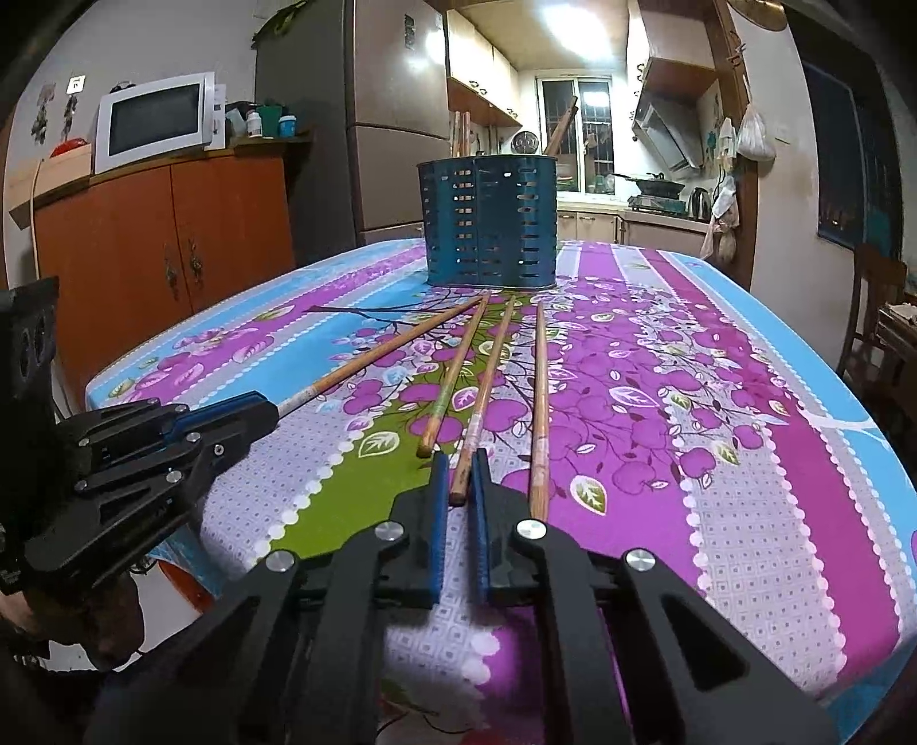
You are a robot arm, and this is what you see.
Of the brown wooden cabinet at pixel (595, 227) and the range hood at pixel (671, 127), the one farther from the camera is the brown wooden cabinet.
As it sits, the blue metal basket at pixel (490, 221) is 129mm tall.
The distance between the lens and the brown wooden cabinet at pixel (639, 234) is 1427mm.
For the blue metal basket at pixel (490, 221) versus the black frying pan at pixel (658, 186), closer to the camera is the blue metal basket.
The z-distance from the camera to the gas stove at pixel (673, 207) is 1692mm.
